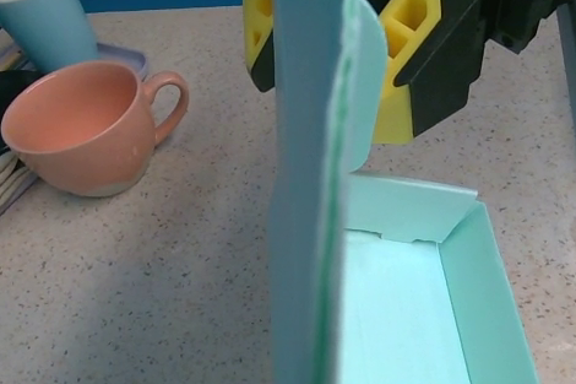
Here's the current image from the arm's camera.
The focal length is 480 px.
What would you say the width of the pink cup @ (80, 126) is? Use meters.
Somewhere near 0.118 meters.
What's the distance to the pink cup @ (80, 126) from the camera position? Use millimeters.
It's 435 millimeters away.
